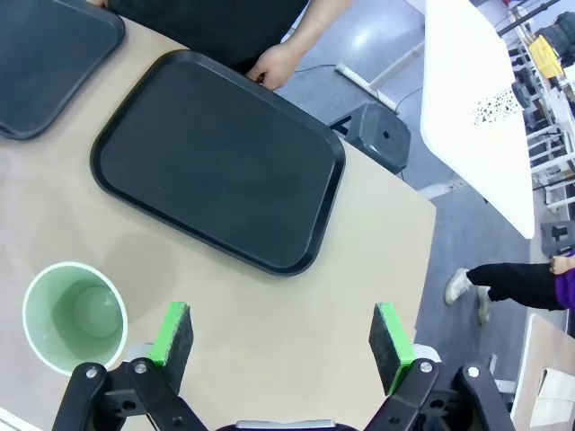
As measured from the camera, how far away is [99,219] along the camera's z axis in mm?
359

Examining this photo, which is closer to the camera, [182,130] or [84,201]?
[84,201]

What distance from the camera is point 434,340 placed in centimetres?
164.4

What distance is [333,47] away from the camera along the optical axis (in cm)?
169.1

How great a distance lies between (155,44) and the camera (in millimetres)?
435

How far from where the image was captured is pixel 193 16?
42.6 centimetres

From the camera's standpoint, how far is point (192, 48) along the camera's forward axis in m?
0.474

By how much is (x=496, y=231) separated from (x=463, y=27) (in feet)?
5.509

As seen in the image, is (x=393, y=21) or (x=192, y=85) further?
(x=393, y=21)

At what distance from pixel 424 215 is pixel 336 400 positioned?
14.95 inches

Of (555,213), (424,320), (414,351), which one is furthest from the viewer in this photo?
(555,213)

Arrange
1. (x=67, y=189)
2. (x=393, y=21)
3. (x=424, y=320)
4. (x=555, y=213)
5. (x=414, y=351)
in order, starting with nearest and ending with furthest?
(x=414, y=351)
(x=67, y=189)
(x=424, y=320)
(x=393, y=21)
(x=555, y=213)

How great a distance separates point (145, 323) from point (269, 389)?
187 millimetres

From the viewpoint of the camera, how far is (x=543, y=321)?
99.0 cm

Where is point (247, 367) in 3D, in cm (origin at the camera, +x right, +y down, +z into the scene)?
(-5.4, 19.3, 40.2)

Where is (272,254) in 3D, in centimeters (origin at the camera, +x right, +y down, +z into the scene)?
(-2.2, 4.4, 44.9)

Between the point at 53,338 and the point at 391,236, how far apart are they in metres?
0.516

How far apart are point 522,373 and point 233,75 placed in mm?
1293

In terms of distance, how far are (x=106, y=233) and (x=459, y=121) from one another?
33.03 inches

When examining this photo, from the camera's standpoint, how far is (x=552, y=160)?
2.279 metres

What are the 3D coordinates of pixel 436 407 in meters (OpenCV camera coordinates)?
(0.048, 0.060, 0.086)

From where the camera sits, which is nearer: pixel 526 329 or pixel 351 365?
pixel 351 365

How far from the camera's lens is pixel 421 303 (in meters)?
1.647
